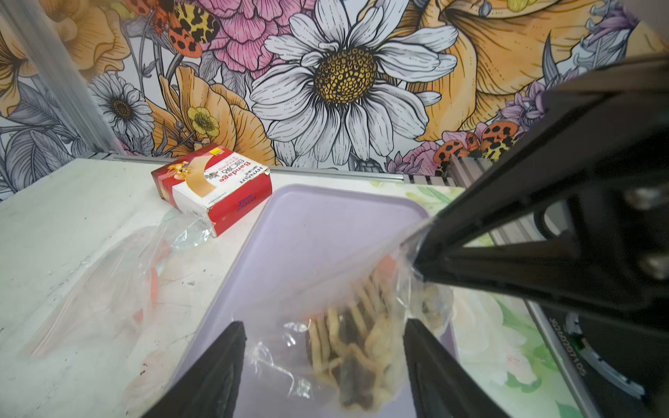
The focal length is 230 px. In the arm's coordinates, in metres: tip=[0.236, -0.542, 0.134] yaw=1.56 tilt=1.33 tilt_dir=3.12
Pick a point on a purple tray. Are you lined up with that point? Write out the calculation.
Purple tray: pixel (326, 224)
Going straight down, the gripper lands at: (324, 407)
Offset right in the image ≈ 0.001 m
Offset up in the image ≈ 0.183 m
Image right, in the arm's axes = (cos(yaw), sin(yaw)) = (cos(1.56), sin(1.56)) = (0.011, 1.000)
Image up, in the arm's axes = (-sin(yaw), cos(yaw)) = (-1.000, 0.011)
Move = offset right · image right + offset up · image up = 0.001 · (0.011, 1.000) + 0.183 · (-1.000, 0.011) = (-0.183, 0.003) m
New position = tip + move = (0.236, -0.542) + (-0.183, 0.003) = (0.053, -0.539) m
Distance to move = √((-0.183)² + 0.003²) = 0.183 m
Lined up (within 0.02 m)? 0.183 ≥ 0.02, so no
